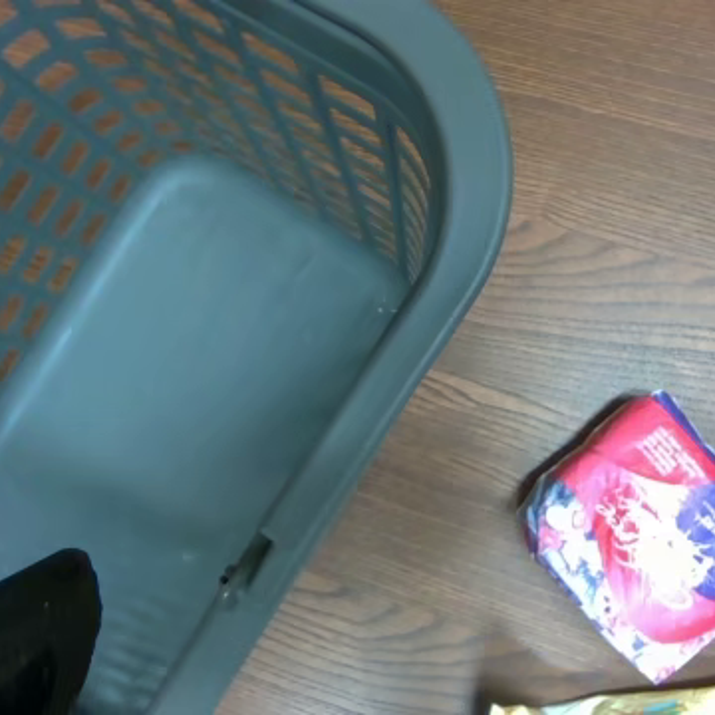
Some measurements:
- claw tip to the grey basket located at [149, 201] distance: 43.7 centimetres
